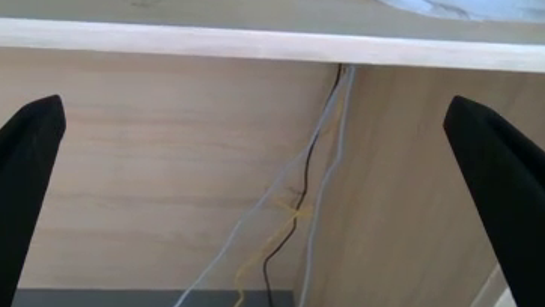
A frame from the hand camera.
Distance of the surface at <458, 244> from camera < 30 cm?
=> Nope.
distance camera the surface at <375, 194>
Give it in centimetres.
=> 78.5 cm.
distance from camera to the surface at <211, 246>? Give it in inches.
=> 45.1 in.
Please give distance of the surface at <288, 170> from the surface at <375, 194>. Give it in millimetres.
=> 255 mm.
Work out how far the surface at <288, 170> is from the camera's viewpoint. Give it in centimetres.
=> 100.3 cm.
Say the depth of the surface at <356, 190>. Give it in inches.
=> 33.6 in.
